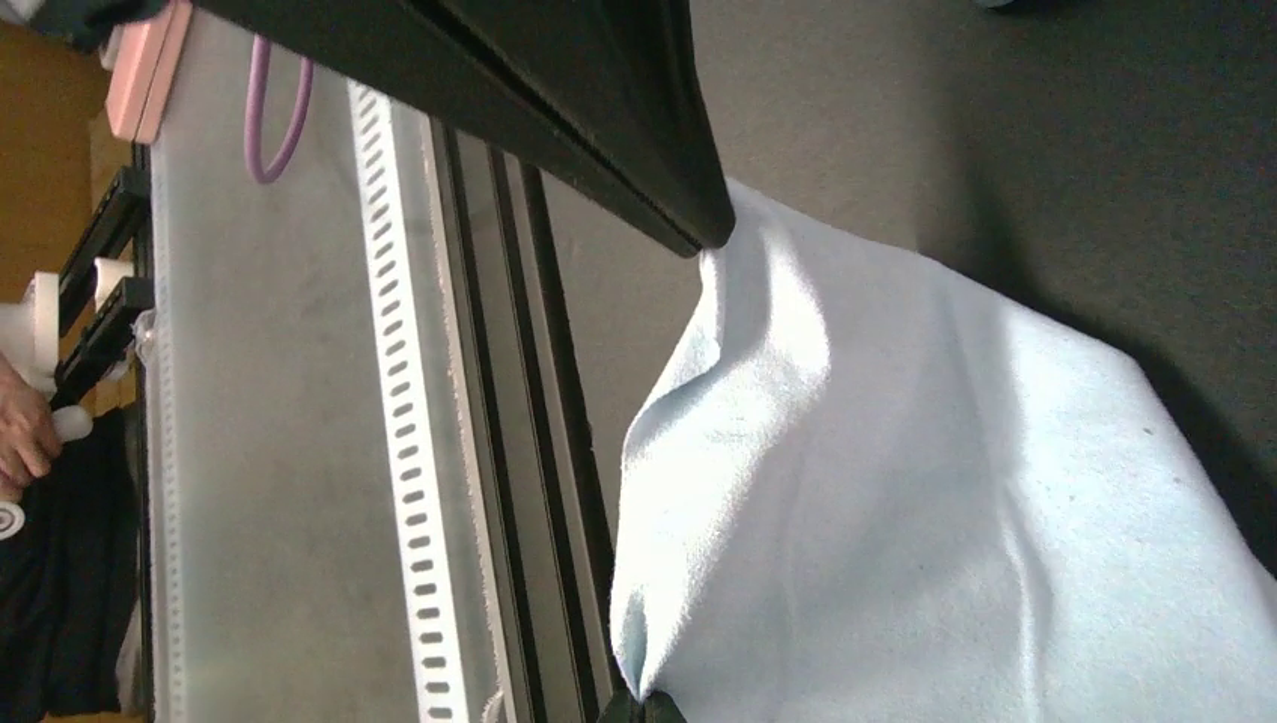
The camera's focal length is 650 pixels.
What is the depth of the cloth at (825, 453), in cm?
13.3
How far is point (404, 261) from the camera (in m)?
0.333
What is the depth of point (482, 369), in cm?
29.0
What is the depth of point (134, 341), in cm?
66.2
